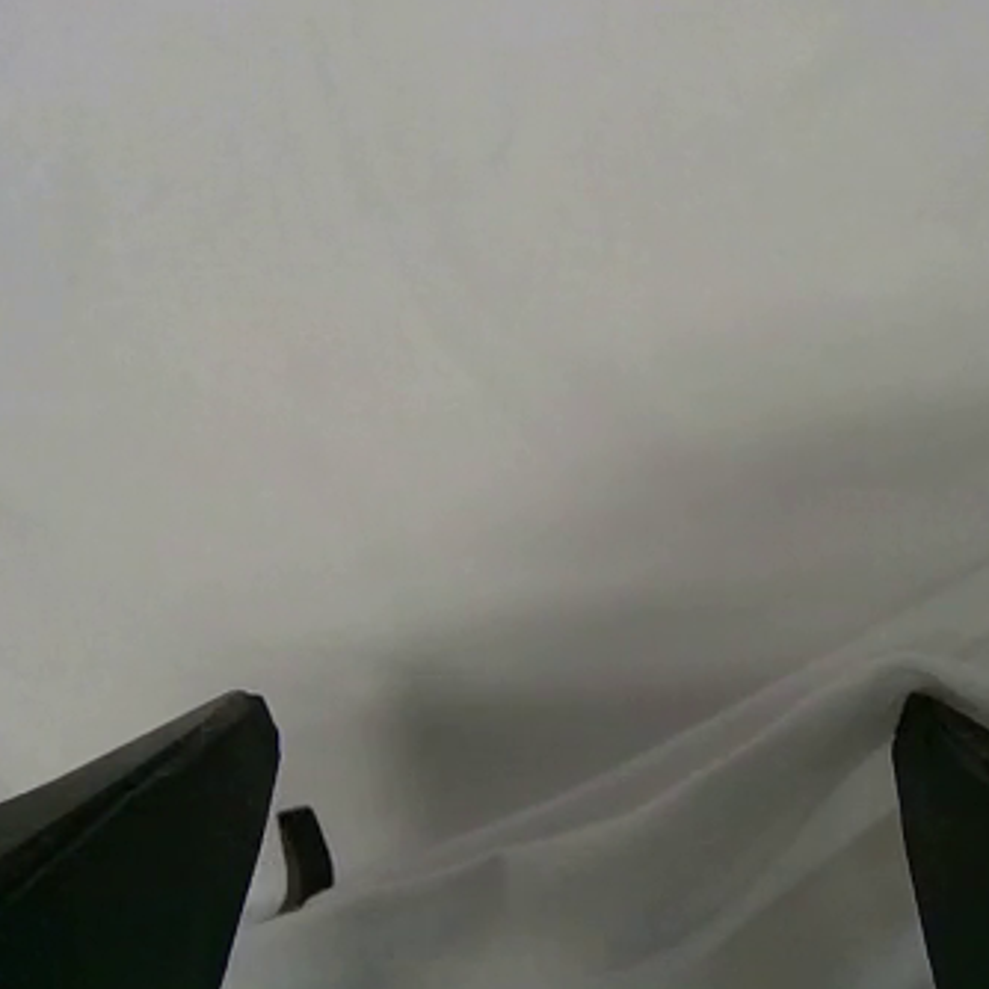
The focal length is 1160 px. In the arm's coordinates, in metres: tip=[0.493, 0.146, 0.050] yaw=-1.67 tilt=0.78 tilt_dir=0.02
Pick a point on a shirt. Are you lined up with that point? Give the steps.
Shirt: at (869, 726)
Going straight down, the gripper lands at: (616, 680)
Gap right in the image ~ 0.039 m
Gap up in the image ~ -0.004 m
Image right, in the arm's axes = (cos(yaw), sin(yaw)) = (cos(-1.67), sin(-1.67)) = (-0.099, -0.995)
Image up, in the arm's axes = (-sin(yaw), cos(yaw)) = (0.995, -0.099)
Move = gap right * image right + gap up * image up = 0.039 * (-0.099, -0.995) + (-0.004) * (0.995, -0.099) = (-0.008, -0.038) m
Goal = tip + move = (0.493, 0.146) + (-0.008, -0.038) = (0.485, 0.108) m
Distance to move = sqrt((-0.008)**2 + (-0.038)**2) = 0.039 m
Lined up (within 0.02 m)? 0.039 >= 0.02, so no
